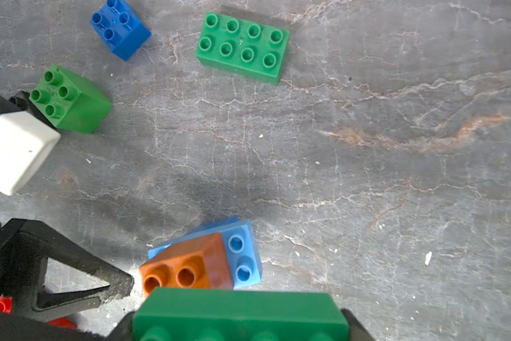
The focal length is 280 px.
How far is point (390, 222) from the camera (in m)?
0.20
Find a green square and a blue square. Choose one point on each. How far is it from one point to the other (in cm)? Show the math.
Green square: pixel (71, 100), depth ≈ 19.9 cm
Blue square: pixel (120, 26), depth ≈ 21.5 cm
Difference across the image ≈ 6.4 cm
Depth difference = 21.5 − 19.9 = 1.6 cm
Total distance = √(difference across the image² + depth difference²) = √(6.4² + 1.6²) = 6.6 cm
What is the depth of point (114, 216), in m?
0.23
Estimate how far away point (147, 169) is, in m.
0.23
